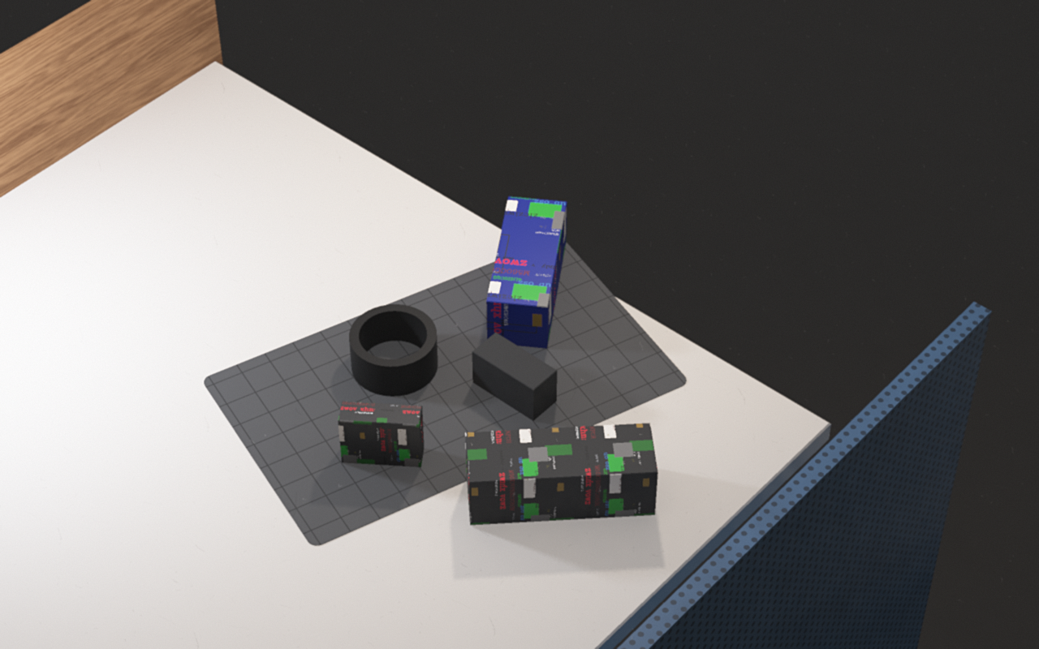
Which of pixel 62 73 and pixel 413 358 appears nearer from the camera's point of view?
pixel 413 358

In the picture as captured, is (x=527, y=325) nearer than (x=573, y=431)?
No

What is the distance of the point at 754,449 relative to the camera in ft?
7.517

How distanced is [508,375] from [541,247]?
0.188m

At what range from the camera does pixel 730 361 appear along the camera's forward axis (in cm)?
340.0

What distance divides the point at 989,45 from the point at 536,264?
186.7 cm

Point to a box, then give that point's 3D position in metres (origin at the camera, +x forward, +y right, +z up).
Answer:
[527,271], at (2.390, 0.009, 0.060)

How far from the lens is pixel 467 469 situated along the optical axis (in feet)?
7.265

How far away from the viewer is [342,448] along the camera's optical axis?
2.258 m

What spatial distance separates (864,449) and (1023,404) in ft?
4.725

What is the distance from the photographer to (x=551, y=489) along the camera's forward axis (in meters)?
2.182

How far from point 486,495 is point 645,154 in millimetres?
1672

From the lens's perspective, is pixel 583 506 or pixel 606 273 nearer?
pixel 583 506

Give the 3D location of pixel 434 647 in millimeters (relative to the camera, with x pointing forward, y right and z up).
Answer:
(2104, -84, -321)

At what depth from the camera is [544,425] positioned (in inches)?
91.11

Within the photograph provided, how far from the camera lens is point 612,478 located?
7.140ft

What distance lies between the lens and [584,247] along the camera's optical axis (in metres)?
3.590

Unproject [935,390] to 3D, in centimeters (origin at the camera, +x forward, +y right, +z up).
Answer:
(205.2, 40.3, -6.4)
